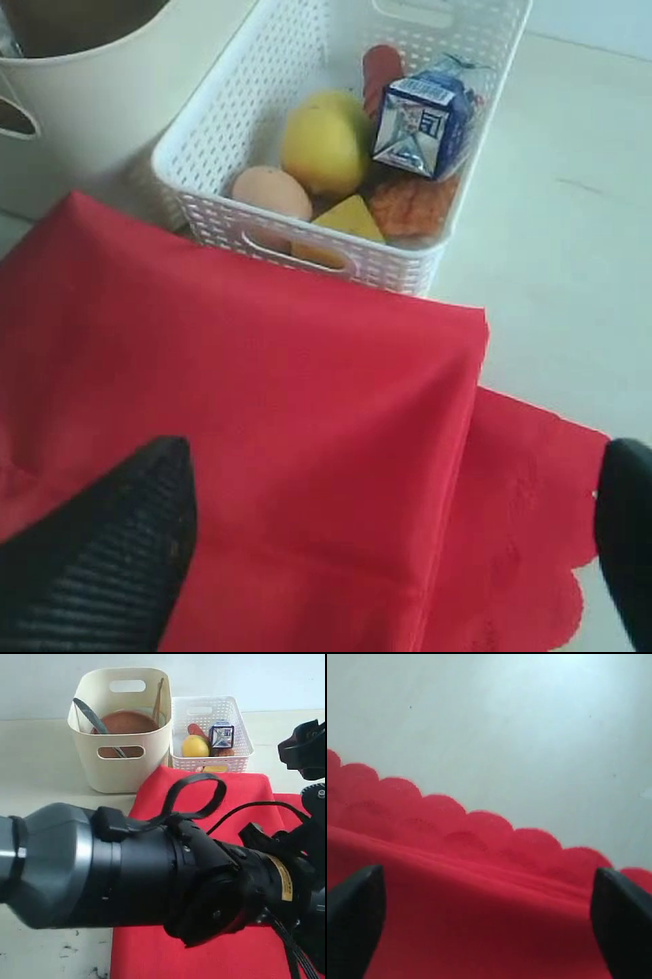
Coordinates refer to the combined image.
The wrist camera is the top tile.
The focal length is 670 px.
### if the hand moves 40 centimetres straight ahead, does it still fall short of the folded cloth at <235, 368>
nope

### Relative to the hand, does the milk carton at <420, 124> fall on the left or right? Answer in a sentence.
With the gripper as reference, the milk carton at <420, 124> sits to the right.

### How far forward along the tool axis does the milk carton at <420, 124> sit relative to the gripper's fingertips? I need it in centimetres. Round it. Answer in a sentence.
The remaining forward travel before the fingers are even with the milk carton at <420, 124> is 27 centimetres.

